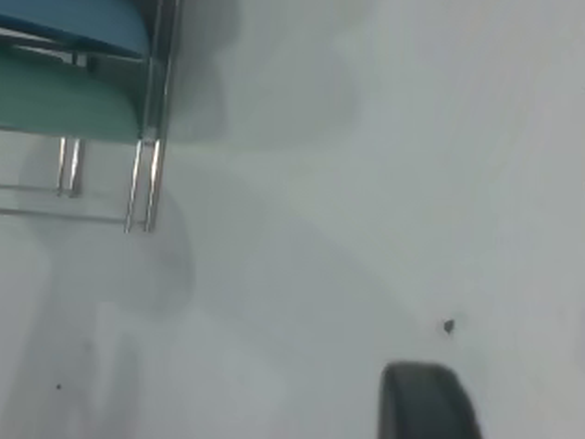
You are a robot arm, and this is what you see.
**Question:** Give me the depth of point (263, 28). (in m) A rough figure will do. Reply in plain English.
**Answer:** Looks like 0.44 m.

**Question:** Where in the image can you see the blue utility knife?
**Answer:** I can't see the blue utility knife here.

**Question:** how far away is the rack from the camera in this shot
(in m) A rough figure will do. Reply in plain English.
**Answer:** Roughly 0.55 m from the viewpoint.

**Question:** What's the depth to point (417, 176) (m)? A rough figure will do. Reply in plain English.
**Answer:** Approximately 0.36 m.

